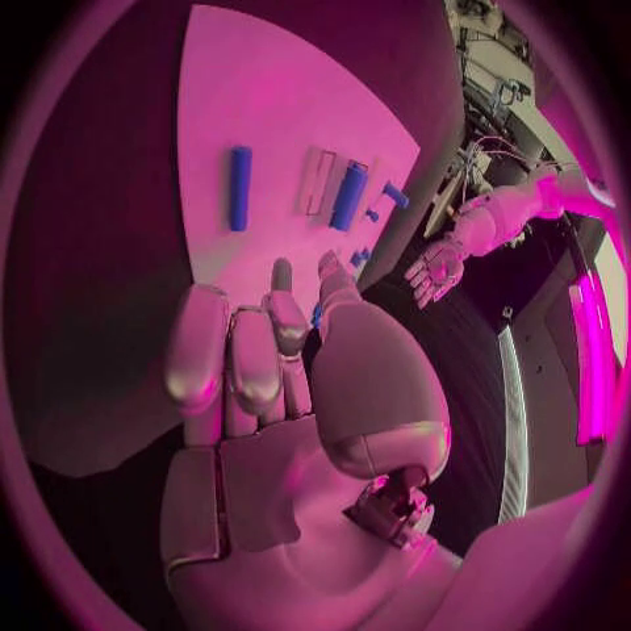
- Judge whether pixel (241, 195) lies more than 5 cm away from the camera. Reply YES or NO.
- YES
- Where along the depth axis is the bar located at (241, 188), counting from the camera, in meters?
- around 0.102 m
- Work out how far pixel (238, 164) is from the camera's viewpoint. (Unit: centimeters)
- around 9.1 cm
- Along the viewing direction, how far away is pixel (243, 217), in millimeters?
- around 116 mm
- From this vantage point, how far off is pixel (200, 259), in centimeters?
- around 12.5 cm
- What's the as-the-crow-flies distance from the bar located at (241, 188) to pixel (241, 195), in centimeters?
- around 0.4 cm
